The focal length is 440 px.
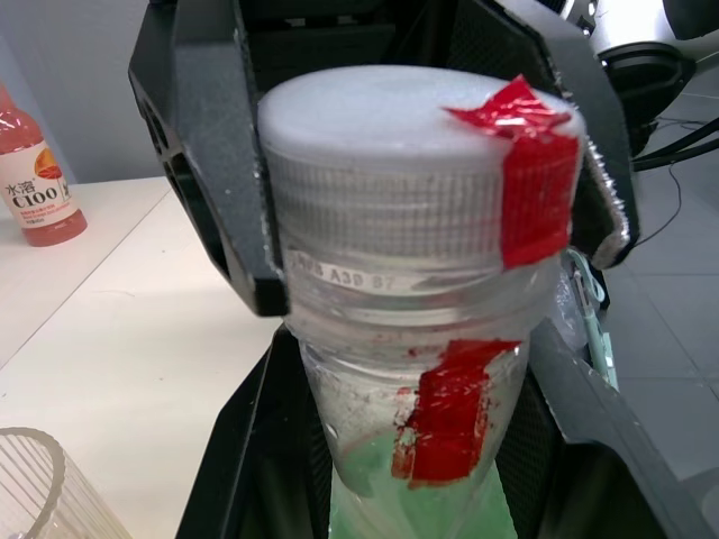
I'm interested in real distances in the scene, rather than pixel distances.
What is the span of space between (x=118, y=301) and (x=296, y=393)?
380 millimetres

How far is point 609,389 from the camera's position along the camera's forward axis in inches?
2.45

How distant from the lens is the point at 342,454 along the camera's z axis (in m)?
0.065

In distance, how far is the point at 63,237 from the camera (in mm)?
490

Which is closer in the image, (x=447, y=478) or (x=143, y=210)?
(x=447, y=478)

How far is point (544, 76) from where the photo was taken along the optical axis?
0.201 feet

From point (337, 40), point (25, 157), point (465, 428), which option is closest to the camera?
point (465, 428)

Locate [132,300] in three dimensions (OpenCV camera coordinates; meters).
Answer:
(-0.198, 0.029, 0.384)

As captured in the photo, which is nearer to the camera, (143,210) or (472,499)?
(472,499)

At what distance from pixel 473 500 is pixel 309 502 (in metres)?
0.027

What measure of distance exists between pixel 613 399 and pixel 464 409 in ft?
0.074

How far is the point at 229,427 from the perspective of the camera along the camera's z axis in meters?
0.061

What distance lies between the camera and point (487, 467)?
6.5 cm

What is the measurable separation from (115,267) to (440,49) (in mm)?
432

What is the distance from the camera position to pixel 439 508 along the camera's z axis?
6.8 centimetres

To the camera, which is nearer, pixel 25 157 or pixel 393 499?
pixel 393 499

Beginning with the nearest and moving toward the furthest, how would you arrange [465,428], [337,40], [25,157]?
[465,428] → [337,40] → [25,157]

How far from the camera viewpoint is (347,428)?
6.1cm

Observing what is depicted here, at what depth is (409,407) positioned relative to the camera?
0.182 ft

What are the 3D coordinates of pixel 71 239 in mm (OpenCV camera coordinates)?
(-327, -31, 497)

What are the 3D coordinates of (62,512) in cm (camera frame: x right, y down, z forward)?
(-9.0, 7.5, 13.2)

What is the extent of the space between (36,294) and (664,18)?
509 mm
